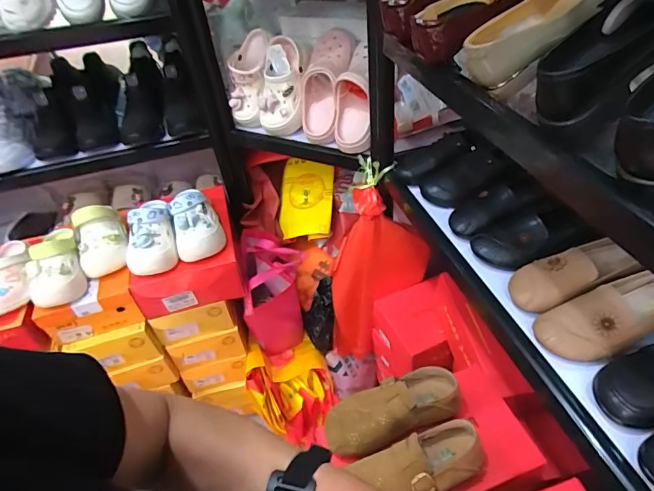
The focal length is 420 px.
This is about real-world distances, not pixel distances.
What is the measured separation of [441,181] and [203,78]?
68.1cm

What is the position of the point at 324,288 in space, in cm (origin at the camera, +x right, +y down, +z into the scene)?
(-0.5, 11.6, 114.9)

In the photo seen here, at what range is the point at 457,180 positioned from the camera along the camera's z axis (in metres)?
0.803

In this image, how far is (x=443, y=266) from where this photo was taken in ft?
3.453

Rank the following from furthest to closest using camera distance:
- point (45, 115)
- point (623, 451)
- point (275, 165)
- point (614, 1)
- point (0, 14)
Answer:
1. point (275, 165)
2. point (45, 115)
3. point (0, 14)
4. point (623, 451)
5. point (614, 1)

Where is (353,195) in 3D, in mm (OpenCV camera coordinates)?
(65, -116, 985)

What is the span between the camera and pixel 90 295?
95.3cm

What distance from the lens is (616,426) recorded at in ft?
1.579

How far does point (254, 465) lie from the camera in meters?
0.334

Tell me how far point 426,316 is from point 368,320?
0.569 feet

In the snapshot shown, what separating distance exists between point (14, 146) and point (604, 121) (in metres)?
1.200

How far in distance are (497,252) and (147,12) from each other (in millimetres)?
844

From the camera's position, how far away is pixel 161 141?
3.602 feet

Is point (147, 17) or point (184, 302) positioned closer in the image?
point (147, 17)

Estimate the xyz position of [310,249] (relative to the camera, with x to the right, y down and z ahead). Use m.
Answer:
(-0.044, 0.011, 1.209)

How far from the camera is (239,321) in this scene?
111.4cm

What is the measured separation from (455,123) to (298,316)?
0.640 m

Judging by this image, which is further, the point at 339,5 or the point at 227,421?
the point at 339,5

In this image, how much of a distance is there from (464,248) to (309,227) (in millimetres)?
512

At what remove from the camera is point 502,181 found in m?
0.766

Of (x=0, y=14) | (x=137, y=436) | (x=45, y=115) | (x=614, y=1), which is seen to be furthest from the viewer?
(x=45, y=115)

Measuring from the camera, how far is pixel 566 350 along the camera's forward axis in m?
0.542

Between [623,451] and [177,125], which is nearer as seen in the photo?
[623,451]
